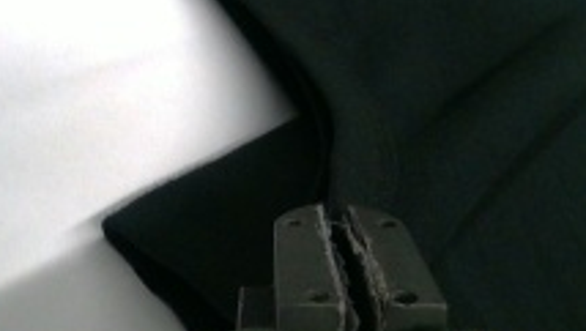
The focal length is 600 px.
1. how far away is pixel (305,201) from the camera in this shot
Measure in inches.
Its depth is about 7 inches.
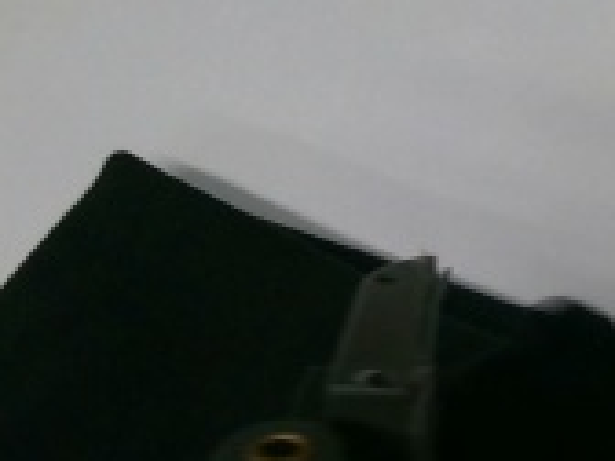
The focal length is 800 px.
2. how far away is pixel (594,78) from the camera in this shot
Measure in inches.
Its depth is about 8 inches.
